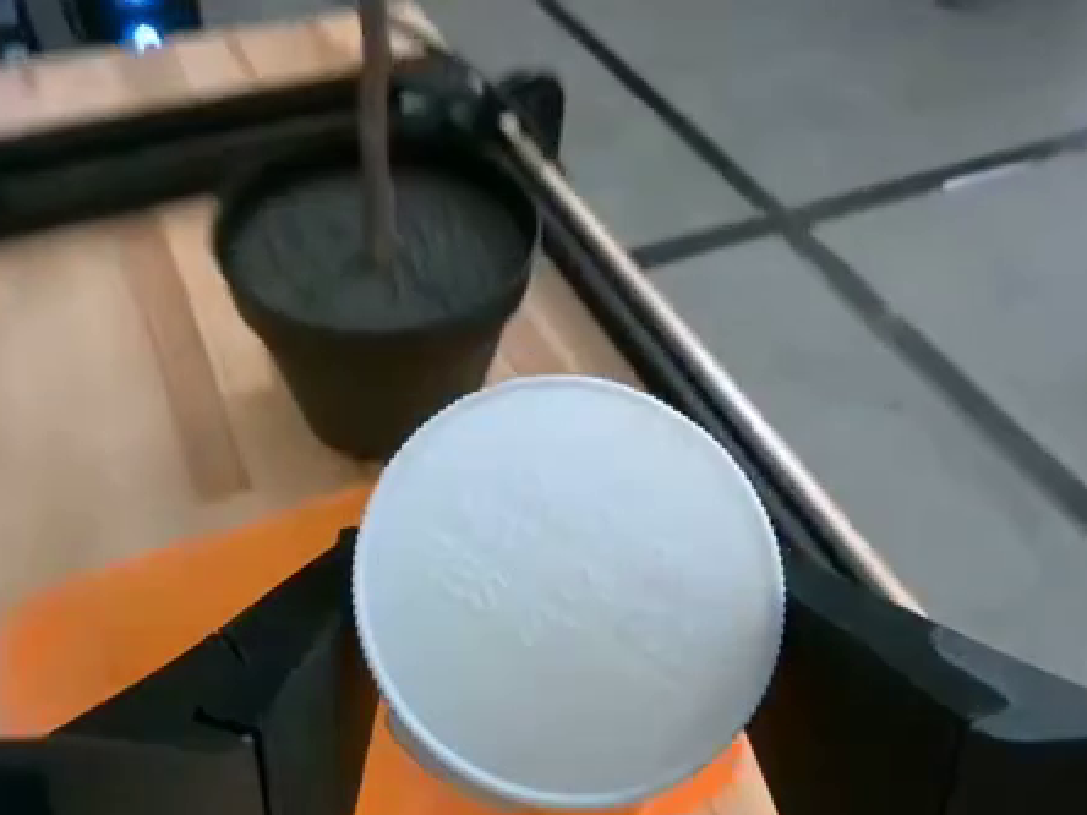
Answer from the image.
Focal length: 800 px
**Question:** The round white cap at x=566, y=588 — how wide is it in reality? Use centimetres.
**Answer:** about 4.6 cm

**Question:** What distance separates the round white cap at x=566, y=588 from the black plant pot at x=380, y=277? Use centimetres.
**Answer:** about 21.3 cm

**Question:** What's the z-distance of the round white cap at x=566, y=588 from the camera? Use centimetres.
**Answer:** about 8.3 cm

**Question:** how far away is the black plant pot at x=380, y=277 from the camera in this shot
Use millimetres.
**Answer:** about 279 mm

